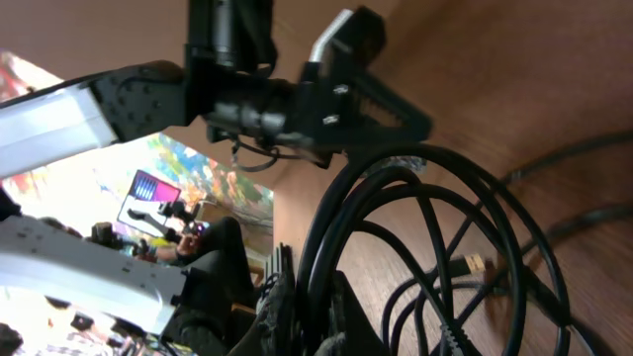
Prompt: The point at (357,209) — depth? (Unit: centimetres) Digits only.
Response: 9.9

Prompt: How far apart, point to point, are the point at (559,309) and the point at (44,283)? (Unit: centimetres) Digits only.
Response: 44.0

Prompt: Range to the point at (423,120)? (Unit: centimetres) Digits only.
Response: 20.5

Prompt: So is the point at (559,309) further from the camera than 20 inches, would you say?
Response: no

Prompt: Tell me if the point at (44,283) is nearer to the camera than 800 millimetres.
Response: yes

